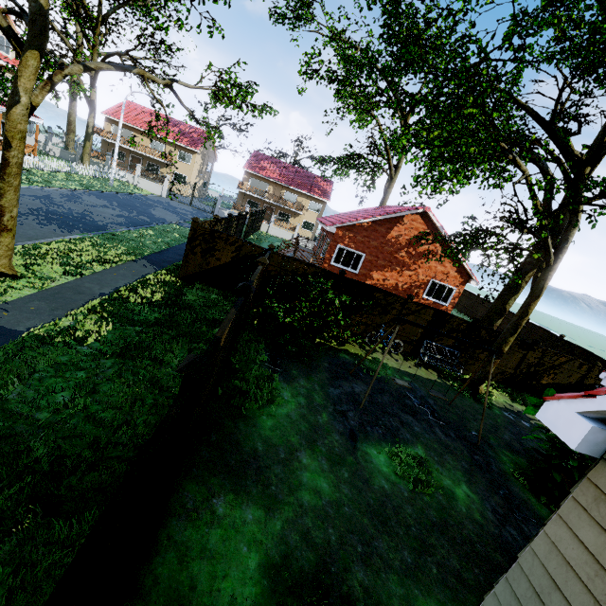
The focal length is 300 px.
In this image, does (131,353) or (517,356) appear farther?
(517,356)

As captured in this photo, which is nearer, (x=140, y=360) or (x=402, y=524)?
(x=402, y=524)

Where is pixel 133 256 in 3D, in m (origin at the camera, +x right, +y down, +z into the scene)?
(-7.31, -2.02, 13.04)

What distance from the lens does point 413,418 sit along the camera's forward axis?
8.50 metres

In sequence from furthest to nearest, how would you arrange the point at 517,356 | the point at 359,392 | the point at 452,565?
the point at 517,356 → the point at 359,392 → the point at 452,565

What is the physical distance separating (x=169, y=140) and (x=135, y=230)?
3249 cm

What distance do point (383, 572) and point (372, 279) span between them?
17.9 meters

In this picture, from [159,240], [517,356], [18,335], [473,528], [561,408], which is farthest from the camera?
[159,240]

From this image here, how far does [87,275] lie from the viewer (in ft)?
32.5

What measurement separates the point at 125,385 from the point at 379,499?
5114 mm

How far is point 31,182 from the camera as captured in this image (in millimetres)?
19391

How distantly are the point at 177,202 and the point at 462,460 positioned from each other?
37.5 metres

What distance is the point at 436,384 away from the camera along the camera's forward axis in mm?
11367

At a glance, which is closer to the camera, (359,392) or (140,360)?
(140,360)

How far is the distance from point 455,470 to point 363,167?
41.7 metres

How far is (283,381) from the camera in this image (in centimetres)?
778

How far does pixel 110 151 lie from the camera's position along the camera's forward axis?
43.5 m

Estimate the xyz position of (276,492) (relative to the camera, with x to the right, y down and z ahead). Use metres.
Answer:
(-0.41, 2.99, 4.77)

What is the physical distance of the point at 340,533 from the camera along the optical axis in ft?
14.9

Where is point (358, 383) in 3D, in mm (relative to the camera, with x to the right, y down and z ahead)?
(1692, 2445, 9258)

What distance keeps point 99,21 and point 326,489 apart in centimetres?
3795

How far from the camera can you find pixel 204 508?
163 inches

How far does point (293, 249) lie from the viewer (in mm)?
26031
